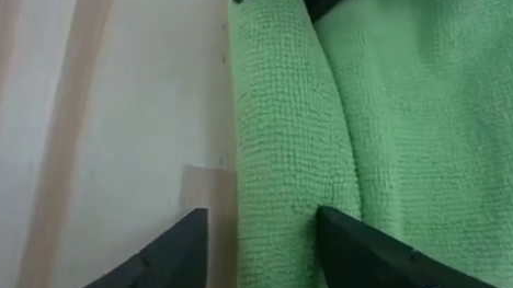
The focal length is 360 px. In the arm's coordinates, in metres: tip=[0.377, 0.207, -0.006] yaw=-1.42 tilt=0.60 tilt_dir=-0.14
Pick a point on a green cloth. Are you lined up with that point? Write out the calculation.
Green cloth: pixel (395, 121)
Going straight down, the gripper lands at: (264, 219)
Gap right in the image ≈ 0.053 m
Gap up in the image ≈ 0.037 m
Image right, in the arm's axes = (cos(yaw), sin(yaw)) = (cos(-1.42), sin(-1.42)) = (0.150, -0.989)
Image up, in the arm's axes = (-sin(yaw), cos(yaw)) = (0.989, 0.150)
Move = gap right × image right + gap up × image up = 0.053 × (0.150, -0.989) + 0.037 × (0.989, 0.150) = (0.045, -0.047) m
New position = tip + move = (0.377, 0.207) + (0.045, -0.047) = (0.422, 0.160) m
Length of the move = √(0.045² + (-0.047)²) = 0.065 m
Lined up (within 0.02 m)? 0.065 ≥ 0.02, so no
